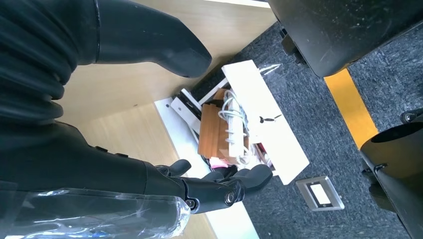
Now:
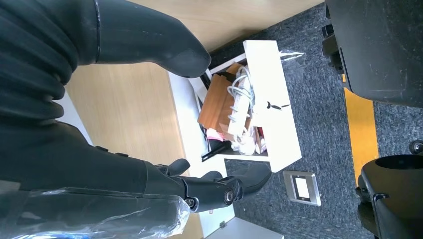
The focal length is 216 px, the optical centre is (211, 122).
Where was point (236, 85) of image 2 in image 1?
[225, 109]
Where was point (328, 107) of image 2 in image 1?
[319, 107]
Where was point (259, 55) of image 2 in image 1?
[240, 76]
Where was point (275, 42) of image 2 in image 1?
[251, 61]
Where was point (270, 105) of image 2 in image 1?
[263, 119]
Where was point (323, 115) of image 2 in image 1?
[317, 115]
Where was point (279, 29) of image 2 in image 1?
[251, 49]
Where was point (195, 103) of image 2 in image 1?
[192, 137]
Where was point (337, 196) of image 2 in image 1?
[357, 193]
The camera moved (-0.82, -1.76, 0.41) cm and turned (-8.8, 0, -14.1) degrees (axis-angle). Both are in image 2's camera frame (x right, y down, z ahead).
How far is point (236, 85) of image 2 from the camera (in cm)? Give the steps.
Match in image 1: (225, 109)
Lens distortion: small
With the camera's turn undone = (225, 109) rotated by (8.8, 0, 14.1) degrees = (232, 79)
Parallax in y = 79 − 85 = -6 px, too small to triangulate
Estimated depth ≈ 60.9 cm
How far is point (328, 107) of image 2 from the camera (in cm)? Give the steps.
Match in image 1: (319, 107)
Lens distortion: small
With the camera's turn undone = (319, 107) rotated by (8.8, 0, 14.1) degrees = (325, 101)
Parallax in y = 101 − 107 = -6 px, too small to triangulate
Estimated depth ≈ 59.0 cm
